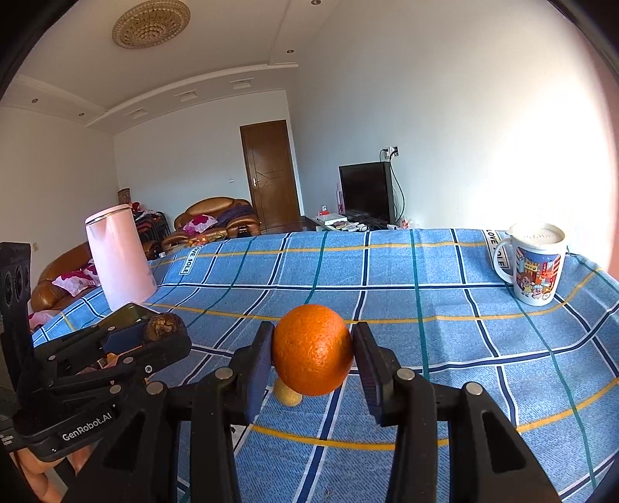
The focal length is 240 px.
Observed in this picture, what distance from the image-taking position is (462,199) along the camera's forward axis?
1.076 m

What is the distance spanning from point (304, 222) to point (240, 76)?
2.946m

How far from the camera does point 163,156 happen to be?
3.361 m

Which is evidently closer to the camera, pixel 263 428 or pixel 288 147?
pixel 263 428

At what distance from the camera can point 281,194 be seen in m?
4.378

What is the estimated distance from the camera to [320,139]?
2.789m

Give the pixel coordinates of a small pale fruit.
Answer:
(288, 395)

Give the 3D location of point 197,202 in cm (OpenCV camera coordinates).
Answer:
(-195.0, -108.2, 360.3)

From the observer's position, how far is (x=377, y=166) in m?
1.500

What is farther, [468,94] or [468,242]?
[468,94]

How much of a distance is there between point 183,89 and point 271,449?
4.287 meters

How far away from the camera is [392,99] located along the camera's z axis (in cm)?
130.2

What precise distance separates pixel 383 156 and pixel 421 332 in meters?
1.673

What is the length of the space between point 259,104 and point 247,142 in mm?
810

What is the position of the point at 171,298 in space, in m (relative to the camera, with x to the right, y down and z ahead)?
(-0.280, 0.063, 0.411)

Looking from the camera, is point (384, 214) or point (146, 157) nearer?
point (384, 214)

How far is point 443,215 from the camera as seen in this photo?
125.5cm

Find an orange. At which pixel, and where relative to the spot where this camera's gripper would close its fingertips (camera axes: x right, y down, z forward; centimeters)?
(312, 354), offset (-0.1, 0.2, -3.0)

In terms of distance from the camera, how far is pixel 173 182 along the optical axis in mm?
3585
